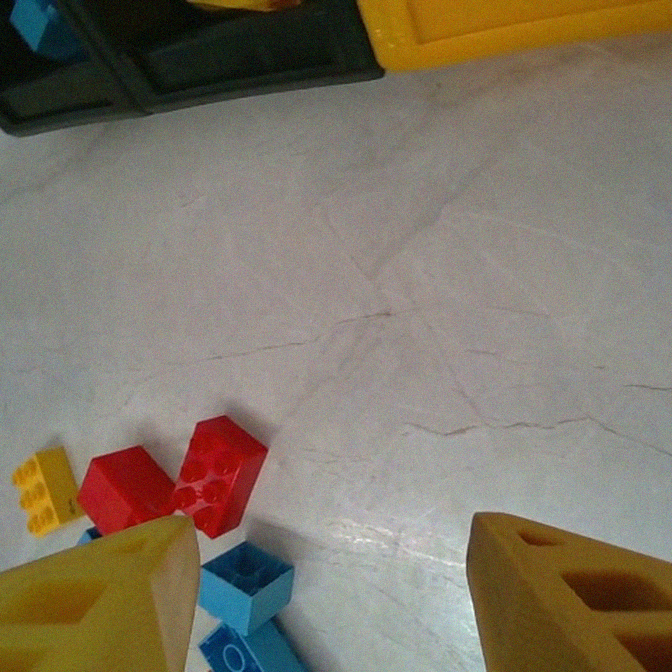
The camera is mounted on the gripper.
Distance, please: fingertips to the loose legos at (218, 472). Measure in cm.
16.8 cm.
